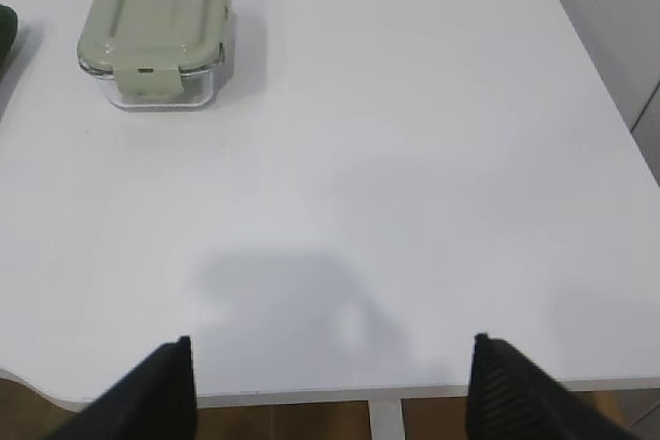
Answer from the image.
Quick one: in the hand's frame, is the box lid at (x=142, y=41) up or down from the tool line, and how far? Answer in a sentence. For the arm to point straight at the box lid at (x=142, y=41), its up/down shift in gripper coordinates is 46 millimetres up.
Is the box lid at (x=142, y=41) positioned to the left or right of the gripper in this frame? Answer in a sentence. Relative to the end effector, the box lid at (x=142, y=41) falls on the left.
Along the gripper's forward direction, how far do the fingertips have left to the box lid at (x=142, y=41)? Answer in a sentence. The gripper's remaining advance to be level with the box lid at (x=142, y=41) is 327 millimetres.
